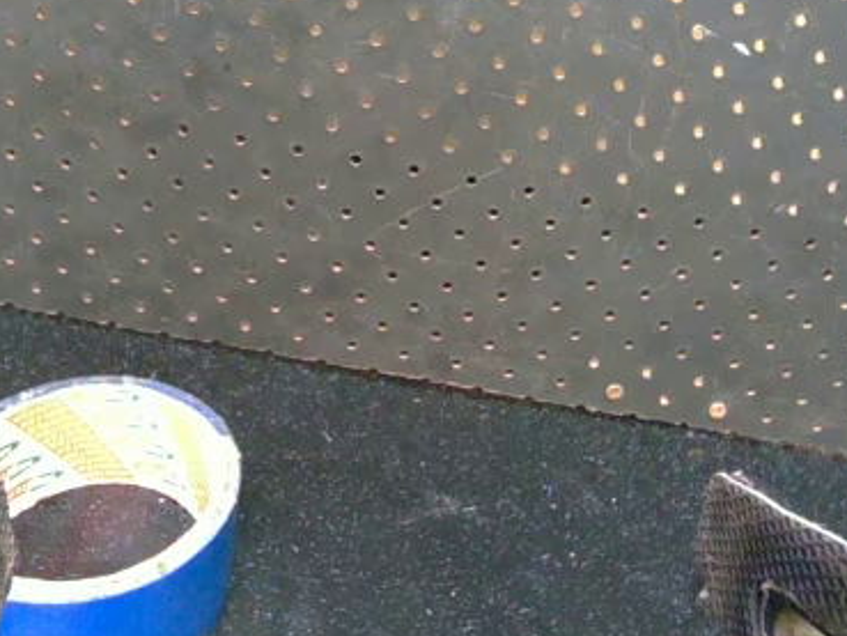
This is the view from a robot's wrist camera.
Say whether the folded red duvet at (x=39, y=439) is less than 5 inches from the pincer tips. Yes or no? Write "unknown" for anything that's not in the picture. unknown
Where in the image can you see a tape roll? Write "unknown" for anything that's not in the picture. (x=88, y=503)
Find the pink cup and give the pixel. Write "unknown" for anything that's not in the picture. unknown
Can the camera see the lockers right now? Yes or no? no
